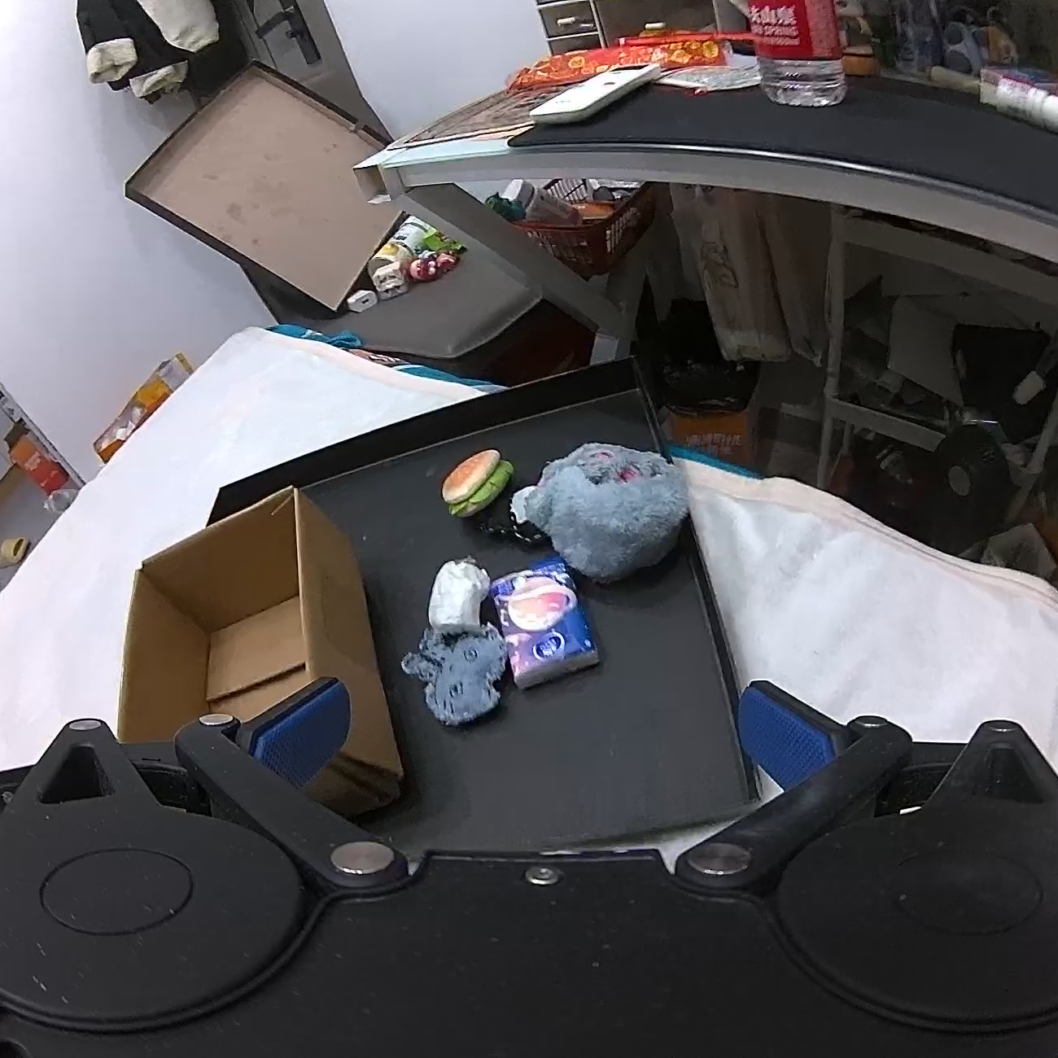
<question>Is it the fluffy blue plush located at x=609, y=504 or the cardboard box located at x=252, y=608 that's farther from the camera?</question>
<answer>the cardboard box</answer>
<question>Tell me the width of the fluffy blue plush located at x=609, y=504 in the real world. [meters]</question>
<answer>I'd say 0.09 meters.</answer>
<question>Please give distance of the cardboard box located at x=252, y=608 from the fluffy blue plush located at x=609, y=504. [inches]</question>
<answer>approx 12 inches</answer>
